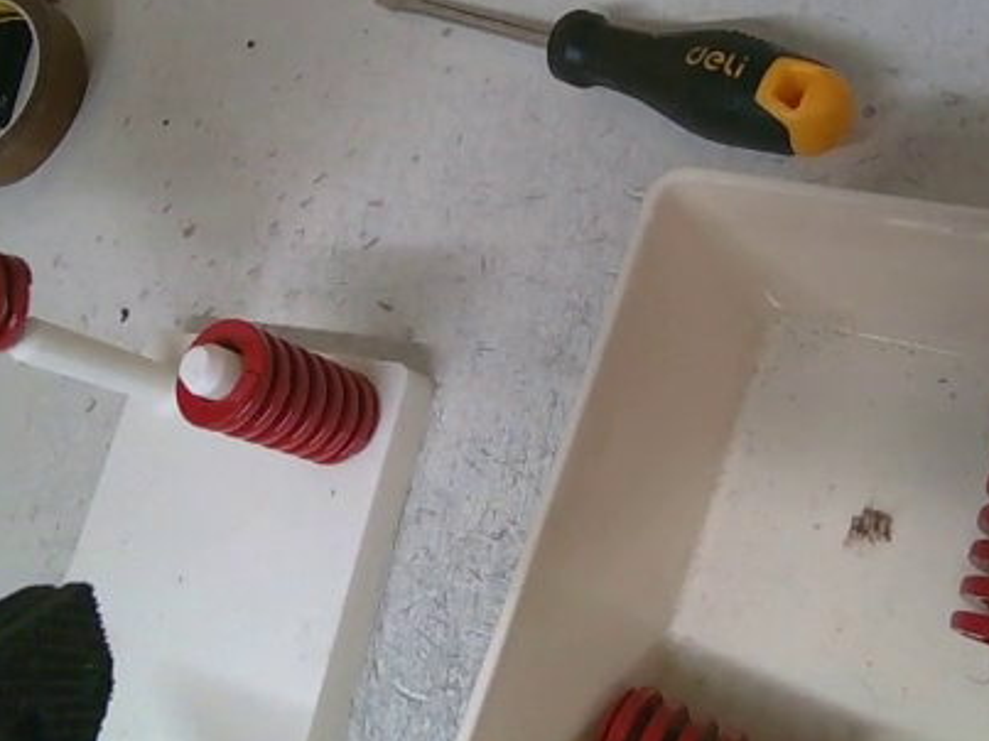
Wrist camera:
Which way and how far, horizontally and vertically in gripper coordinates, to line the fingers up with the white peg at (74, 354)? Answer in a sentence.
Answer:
To line the gripper up with the white peg at (74, 354) in its own frame, it should move 14.6 centimetres left and 7.6 centimetres down.
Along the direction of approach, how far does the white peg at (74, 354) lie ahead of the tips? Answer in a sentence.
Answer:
To be level with the white peg at (74, 354), the gripper must still advance 17.7 centimetres.
